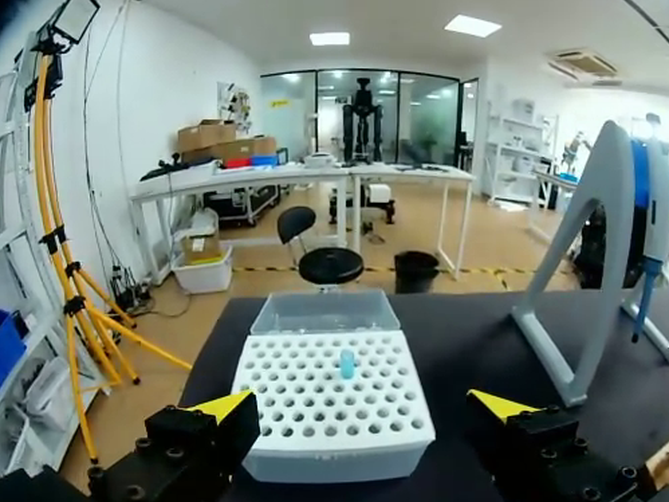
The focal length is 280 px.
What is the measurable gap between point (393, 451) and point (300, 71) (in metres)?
6.140

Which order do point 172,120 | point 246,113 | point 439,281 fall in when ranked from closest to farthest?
point 439,281, point 172,120, point 246,113

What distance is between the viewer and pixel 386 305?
282mm

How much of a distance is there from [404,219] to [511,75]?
10.788 ft

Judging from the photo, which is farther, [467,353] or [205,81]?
[205,81]

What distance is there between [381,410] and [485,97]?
16.620ft

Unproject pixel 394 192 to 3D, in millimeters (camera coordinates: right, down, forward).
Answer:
(931, -933, 4364)

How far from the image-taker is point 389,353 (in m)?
0.199

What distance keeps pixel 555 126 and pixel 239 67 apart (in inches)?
209.06

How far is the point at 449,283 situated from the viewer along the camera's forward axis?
186.9 cm

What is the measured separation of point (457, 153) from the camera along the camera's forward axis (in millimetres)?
5284

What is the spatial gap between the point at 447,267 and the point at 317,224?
148.1 centimetres

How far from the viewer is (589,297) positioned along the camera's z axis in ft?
1.162

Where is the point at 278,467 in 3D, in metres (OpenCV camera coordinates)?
(-0.040, 0.135, 0.141)

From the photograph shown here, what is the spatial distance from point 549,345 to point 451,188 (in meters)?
5.075

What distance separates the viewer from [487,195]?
426.8cm

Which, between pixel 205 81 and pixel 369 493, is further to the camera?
pixel 205 81

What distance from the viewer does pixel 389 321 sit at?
0.261 metres

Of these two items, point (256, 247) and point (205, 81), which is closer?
point (256, 247)

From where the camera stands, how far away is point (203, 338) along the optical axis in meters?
1.417

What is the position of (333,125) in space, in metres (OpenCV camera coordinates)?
(-0.068, -2.547, 5.381)

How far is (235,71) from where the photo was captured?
3.743 metres

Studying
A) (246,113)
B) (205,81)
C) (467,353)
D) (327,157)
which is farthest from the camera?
(246,113)
